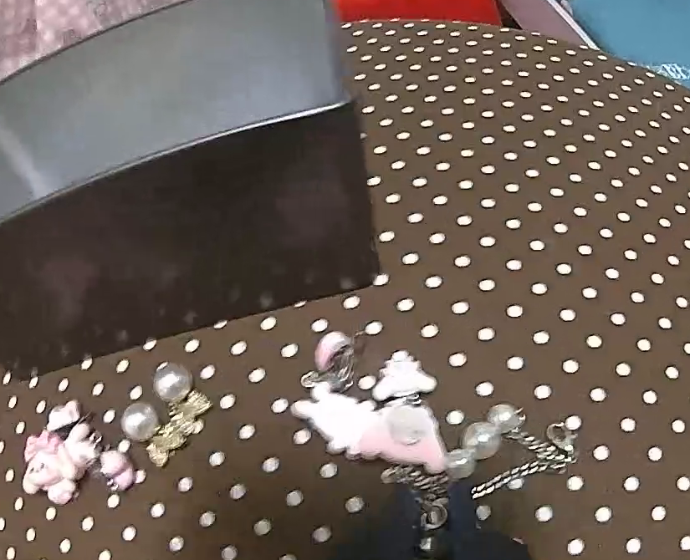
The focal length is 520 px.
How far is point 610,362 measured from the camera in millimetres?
138

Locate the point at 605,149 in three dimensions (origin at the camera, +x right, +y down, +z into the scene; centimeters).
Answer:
(10.3, -5.8, 18.9)

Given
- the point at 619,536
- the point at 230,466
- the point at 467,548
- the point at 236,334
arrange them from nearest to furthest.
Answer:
the point at 467,548 < the point at 619,536 < the point at 230,466 < the point at 236,334

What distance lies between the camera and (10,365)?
15.9 cm

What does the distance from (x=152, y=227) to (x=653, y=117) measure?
20.9 cm

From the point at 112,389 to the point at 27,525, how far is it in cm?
5.7

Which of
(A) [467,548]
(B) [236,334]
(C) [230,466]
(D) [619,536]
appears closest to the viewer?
(A) [467,548]

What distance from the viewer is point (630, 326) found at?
14.3 centimetres

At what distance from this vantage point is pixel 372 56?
242 mm

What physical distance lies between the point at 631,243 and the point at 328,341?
11.0cm

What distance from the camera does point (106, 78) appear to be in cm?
14.0

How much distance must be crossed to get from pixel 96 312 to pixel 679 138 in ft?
0.783

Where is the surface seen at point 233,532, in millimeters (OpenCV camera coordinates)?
(-33, 67, 127)

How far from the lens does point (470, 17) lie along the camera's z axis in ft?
3.718

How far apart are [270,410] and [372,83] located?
0.512 ft

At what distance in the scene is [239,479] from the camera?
13.5 cm

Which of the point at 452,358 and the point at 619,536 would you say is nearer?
the point at 619,536

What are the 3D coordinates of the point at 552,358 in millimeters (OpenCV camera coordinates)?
(61, 22, 142)

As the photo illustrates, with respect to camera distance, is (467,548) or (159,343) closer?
(467,548)

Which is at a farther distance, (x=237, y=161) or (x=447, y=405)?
(x=447, y=405)

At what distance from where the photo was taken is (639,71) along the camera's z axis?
0.221 meters

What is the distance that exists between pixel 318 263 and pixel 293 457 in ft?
0.182

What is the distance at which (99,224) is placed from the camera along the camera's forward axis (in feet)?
0.406
